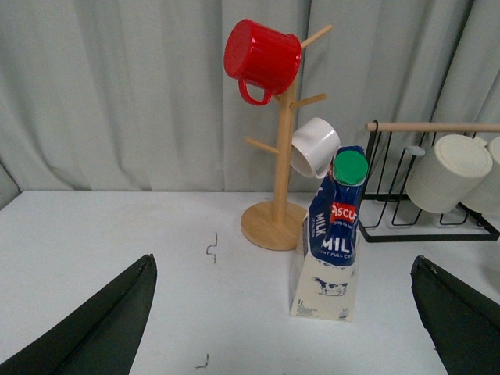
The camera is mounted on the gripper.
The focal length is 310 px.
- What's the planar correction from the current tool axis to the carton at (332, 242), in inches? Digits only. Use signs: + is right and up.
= (+2.7, -4.6)
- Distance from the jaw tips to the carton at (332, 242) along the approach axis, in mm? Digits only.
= 151
